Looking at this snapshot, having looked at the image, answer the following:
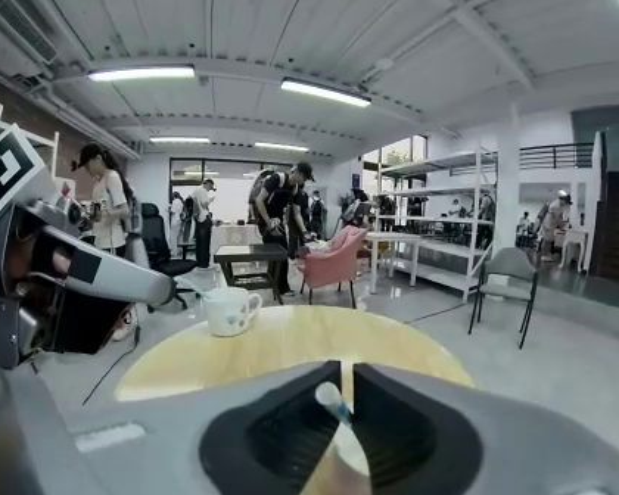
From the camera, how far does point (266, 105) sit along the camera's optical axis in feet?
11.691

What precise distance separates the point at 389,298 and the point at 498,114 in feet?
9.691

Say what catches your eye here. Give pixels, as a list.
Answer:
- cup (348, 470)
- white straw (326, 402)

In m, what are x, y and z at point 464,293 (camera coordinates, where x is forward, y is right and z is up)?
(2.313, 1.900, -0.573)

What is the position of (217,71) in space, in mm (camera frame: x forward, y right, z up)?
(2276, -1176, 2121)

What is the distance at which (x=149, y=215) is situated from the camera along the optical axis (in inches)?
95.47

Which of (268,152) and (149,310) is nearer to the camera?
(149,310)

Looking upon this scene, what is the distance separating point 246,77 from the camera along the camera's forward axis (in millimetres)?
2393

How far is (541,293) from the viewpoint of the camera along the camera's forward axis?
2271mm

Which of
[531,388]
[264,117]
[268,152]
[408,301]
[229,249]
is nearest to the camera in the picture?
[531,388]

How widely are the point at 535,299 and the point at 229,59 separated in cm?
516.8

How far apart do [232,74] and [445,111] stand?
3.231 metres

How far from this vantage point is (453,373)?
1.018 feet

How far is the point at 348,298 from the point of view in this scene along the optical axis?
2.642 m

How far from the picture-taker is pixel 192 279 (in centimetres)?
341.7

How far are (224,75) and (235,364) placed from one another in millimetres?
3163

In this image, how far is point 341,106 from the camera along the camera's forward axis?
3.494 meters

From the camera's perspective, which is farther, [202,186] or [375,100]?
[202,186]
